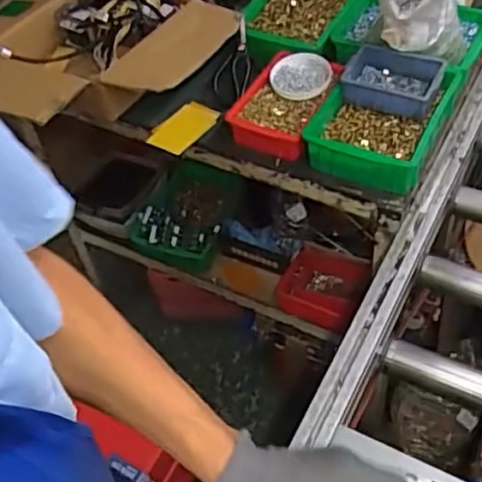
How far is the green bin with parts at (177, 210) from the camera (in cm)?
145.8
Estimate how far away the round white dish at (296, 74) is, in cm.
109.9
